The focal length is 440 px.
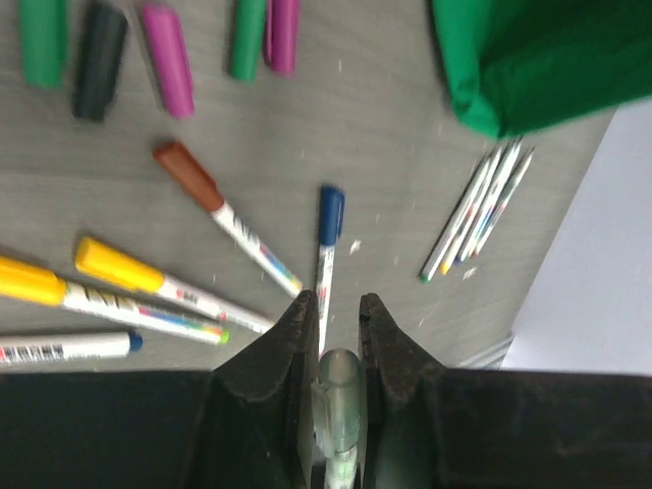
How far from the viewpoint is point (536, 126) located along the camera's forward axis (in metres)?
0.302

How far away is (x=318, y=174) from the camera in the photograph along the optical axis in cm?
26.8

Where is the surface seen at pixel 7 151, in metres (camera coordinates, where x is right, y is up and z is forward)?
(-0.112, 0.033, 0.158)

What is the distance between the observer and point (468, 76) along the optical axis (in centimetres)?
30.4

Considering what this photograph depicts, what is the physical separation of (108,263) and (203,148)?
6.7 centimetres

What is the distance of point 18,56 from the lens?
148 mm

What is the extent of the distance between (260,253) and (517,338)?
676mm

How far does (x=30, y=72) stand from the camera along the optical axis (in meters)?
0.145

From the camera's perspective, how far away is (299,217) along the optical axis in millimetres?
272

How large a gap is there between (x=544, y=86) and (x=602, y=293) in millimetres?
521

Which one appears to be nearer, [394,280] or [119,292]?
[119,292]

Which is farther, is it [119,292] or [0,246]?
[119,292]

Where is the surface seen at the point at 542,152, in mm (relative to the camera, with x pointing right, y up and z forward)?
(250, 106, 498)

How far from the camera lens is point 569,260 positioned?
70.7cm

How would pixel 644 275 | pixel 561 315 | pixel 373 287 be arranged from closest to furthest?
1. pixel 373 287
2. pixel 644 275
3. pixel 561 315

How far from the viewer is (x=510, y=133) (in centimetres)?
32.2

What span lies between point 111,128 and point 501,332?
0.685m

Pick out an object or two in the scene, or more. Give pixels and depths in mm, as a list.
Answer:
- pale green pen cap [339, 392]: 122 mm
- green shirt [582, 51]: 264 mm
